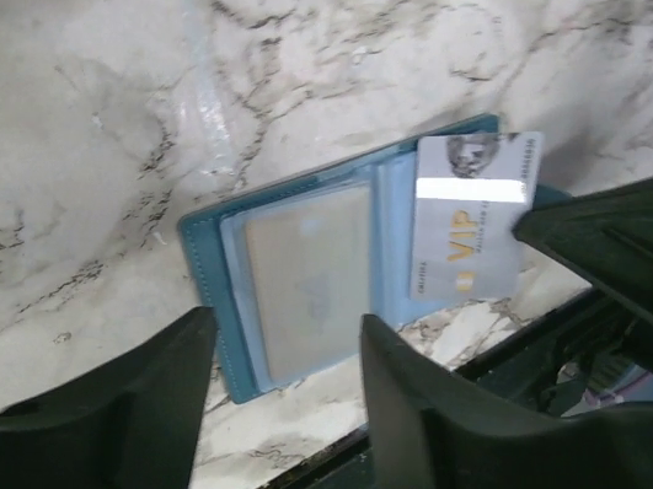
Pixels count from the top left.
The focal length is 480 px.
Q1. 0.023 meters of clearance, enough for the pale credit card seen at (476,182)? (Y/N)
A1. N

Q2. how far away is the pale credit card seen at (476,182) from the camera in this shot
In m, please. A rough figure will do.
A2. 0.22

